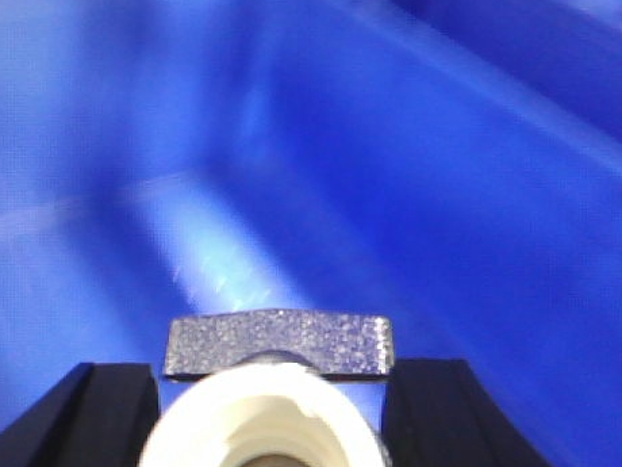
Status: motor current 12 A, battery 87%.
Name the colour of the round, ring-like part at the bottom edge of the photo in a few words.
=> White or cream.
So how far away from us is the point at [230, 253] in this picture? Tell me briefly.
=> Roughly 452 millimetres.
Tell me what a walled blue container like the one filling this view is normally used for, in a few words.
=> Holding or storing things.
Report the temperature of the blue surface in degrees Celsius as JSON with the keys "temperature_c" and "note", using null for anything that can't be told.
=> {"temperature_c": null, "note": "The temperature can't be told from the photo."}
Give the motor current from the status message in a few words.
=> 12 A
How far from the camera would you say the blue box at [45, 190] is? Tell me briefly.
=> Estimated at 423 millimetres.
